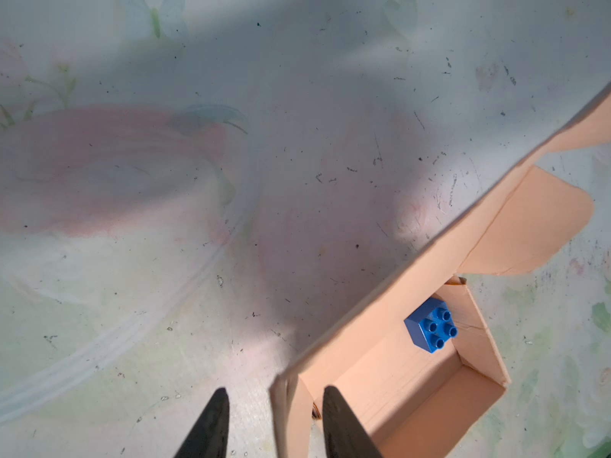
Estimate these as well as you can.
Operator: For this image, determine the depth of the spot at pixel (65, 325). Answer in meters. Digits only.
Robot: 0.147
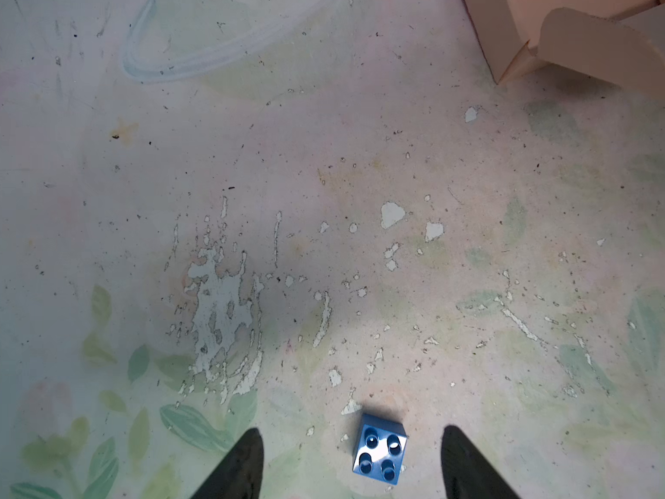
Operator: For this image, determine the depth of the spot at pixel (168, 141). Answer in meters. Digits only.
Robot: 0.260
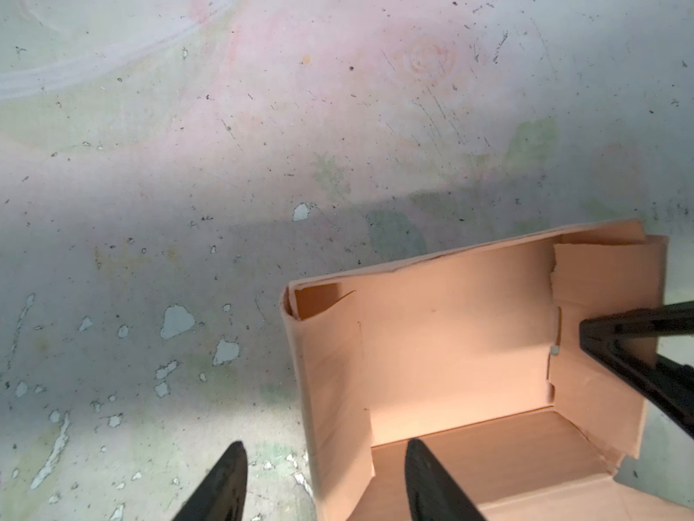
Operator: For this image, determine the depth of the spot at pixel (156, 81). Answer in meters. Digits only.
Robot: 0.204
